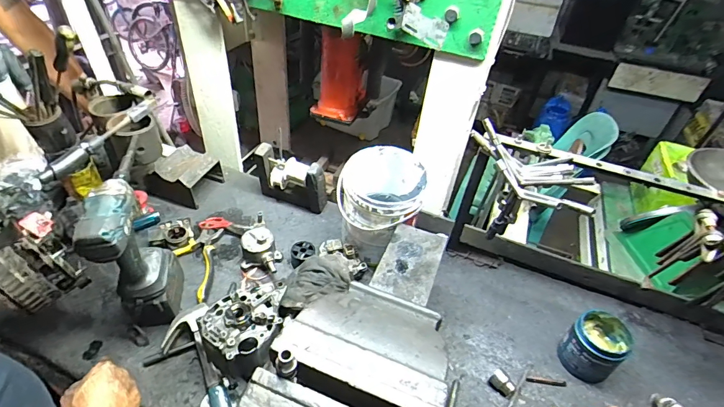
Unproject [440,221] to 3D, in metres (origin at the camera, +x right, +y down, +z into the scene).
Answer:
(0.190, 0.043, 0.952)

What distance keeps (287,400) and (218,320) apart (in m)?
0.300

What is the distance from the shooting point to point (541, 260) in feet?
2.988

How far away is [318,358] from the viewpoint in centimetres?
43.4

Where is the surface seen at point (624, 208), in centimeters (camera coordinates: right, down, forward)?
(80.2, 1.4, 120.1)

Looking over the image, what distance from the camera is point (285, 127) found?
4.938 ft

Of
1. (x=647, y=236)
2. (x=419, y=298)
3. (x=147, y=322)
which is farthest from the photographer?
(x=647, y=236)

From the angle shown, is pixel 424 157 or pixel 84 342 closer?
pixel 84 342

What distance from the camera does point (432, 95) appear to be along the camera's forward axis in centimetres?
88.2

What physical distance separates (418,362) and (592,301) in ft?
2.043

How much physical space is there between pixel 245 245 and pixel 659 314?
0.904 m

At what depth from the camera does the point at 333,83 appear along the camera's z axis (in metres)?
1.104

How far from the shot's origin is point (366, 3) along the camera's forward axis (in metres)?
0.784

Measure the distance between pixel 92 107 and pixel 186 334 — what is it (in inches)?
21.73

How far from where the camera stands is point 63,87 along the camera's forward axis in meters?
1.027

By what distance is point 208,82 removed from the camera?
1.117 m

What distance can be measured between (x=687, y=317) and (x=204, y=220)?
109.0 cm

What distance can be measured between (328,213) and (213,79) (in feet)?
1.666

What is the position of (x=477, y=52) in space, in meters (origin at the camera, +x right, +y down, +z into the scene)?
(0.226, -0.296, 0.773)

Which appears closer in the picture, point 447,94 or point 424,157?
point 447,94

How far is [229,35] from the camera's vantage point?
1314 mm

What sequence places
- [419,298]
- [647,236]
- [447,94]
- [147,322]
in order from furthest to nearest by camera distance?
[647,236] → [447,94] → [147,322] → [419,298]

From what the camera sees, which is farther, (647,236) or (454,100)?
(647,236)
